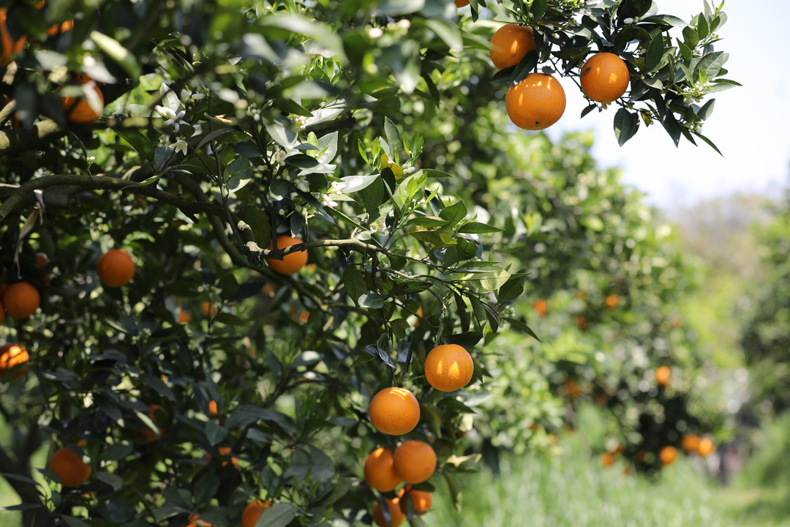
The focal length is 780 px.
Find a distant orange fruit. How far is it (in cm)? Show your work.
Pixel: (535, 102)
Edge pixels: (509, 116), (562, 88)
Apparent size = sqrt((562 - 509)^2 + (116 - 88)^2) = 60 px
True size ≈ 7.3 cm
Distance = focal length * true size / apparent size = 780 * 7.3 / 60 = 94.9 cm
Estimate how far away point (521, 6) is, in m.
0.94
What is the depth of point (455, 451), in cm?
122.4
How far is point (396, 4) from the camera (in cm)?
65.3
